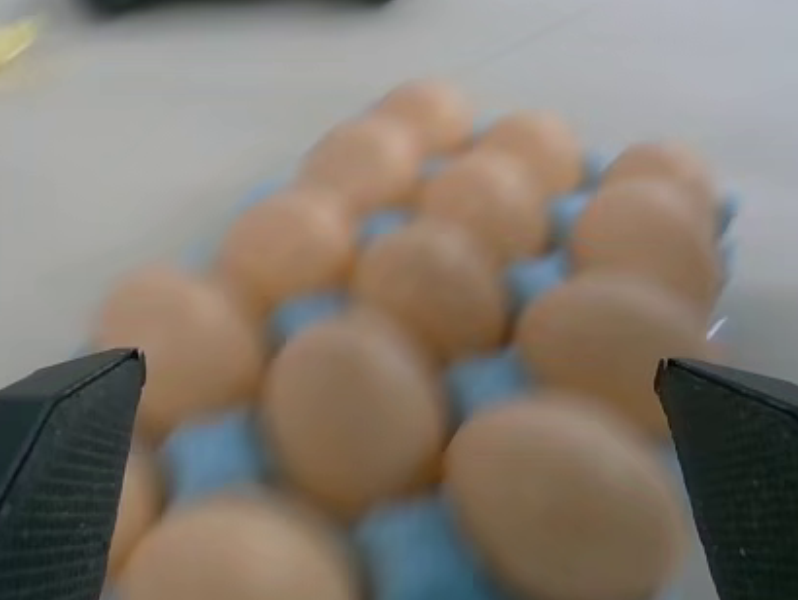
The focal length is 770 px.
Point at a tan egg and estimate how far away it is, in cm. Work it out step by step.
Pixel: (423, 273)
Edges: (373, 240), (505, 334)
Span in the image = √((505 − 373)² + (334 − 240)²) = 162 px
Real span ≈ 3.9 cm
Distance = focal length × real span / span in the image = 770 × 3.9 / 162 = 18.5 cm
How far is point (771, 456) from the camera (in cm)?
7.7
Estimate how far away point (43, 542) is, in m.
0.069
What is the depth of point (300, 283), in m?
0.186
